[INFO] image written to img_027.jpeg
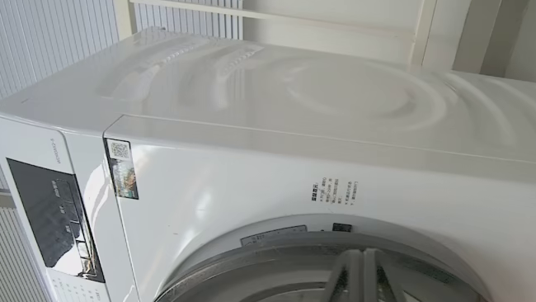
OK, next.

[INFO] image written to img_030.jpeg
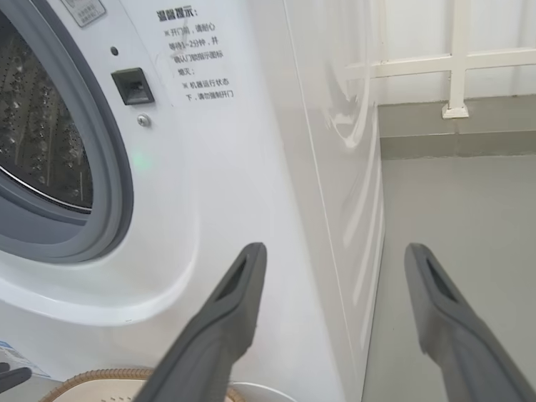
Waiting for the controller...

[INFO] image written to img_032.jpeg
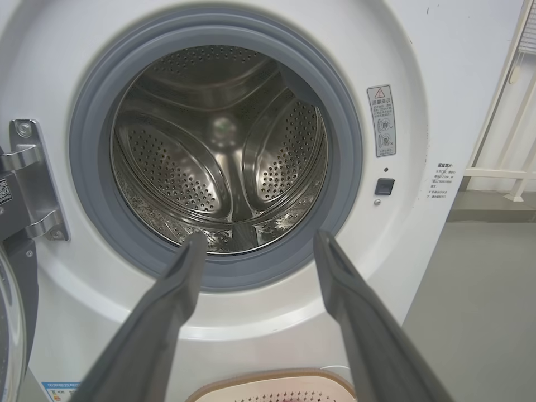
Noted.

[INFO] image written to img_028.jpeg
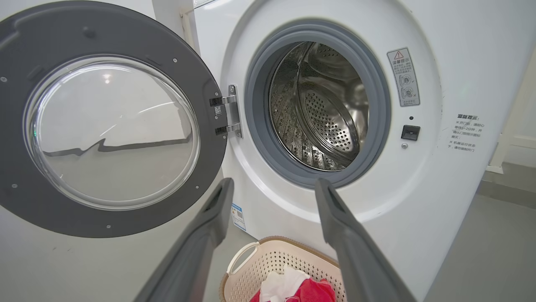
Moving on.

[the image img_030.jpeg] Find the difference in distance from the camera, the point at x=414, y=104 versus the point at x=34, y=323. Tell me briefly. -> Looks like 20.8 in.
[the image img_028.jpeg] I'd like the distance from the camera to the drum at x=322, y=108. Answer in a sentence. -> I'd say 28.6 in.
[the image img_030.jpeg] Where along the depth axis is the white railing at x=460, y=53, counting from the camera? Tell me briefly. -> Around 32.7 in.
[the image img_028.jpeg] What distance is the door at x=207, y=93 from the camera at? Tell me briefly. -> Roughly 19.3 in.
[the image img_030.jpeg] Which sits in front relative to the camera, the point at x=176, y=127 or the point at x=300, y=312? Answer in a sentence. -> The closer one is the point at x=176, y=127.
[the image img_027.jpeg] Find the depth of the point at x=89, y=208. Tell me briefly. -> Depth: 19.2 in.
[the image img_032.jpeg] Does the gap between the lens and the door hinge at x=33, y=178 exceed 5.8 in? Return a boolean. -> True
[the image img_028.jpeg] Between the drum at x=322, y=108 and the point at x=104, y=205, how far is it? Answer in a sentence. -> It comes to 26.5 in.
